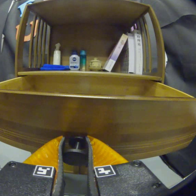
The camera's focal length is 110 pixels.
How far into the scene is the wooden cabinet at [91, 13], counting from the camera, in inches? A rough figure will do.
16 in
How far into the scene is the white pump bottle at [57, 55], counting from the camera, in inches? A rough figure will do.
23 in
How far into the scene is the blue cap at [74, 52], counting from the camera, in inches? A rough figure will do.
24 in
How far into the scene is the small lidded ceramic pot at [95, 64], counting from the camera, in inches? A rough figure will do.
23 in
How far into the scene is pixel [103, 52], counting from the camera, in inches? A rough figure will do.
26 in
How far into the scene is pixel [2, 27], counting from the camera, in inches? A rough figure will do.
23 in
